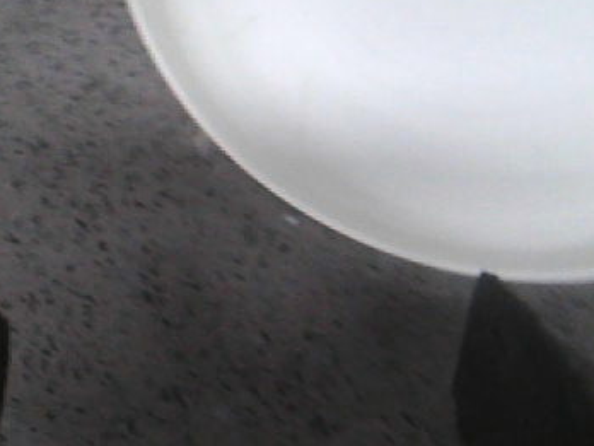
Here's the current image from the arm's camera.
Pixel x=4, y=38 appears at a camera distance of 8.3 inches.
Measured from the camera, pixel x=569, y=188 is 8.1 inches away.
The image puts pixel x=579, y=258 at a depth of 7.6 inches.
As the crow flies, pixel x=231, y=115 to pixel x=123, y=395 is 2.8 inches.
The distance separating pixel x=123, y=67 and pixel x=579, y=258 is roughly 4.6 inches.
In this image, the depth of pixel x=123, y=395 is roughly 7.6 inches.
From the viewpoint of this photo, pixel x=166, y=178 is 8.1 inches away.
